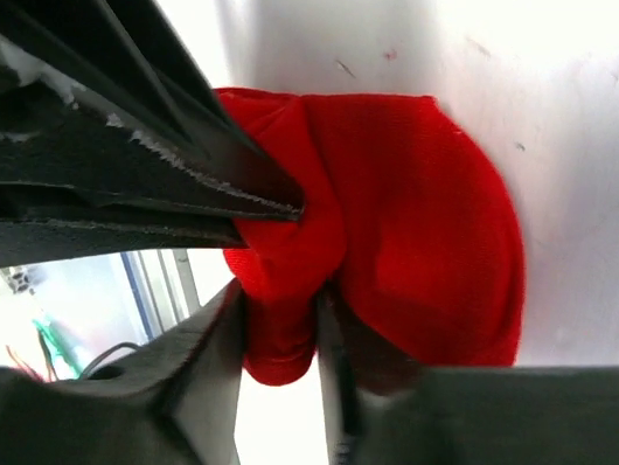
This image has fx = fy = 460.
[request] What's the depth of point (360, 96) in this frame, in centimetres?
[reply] About 11.5 centimetres.
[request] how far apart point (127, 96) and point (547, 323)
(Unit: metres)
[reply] About 0.103 metres.
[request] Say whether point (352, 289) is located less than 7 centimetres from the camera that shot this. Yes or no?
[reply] No.
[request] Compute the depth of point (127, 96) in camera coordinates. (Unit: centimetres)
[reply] About 8.4 centimetres.
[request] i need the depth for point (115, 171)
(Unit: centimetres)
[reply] About 6.9 centimetres.
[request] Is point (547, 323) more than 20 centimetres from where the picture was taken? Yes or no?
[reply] No.
